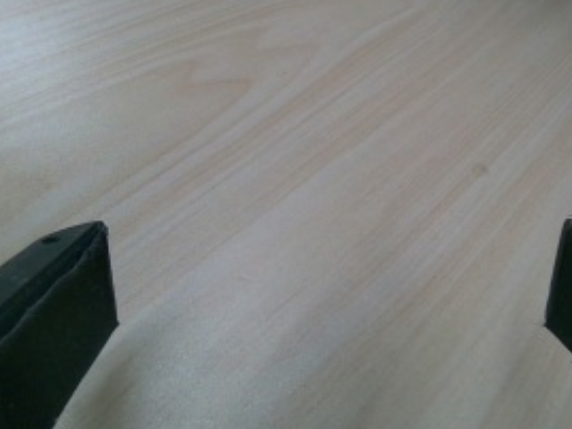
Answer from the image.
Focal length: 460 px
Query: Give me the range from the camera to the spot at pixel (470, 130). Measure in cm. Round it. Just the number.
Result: 19
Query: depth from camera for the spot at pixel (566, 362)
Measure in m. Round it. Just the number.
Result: 0.14
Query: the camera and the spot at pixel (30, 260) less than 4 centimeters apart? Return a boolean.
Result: false
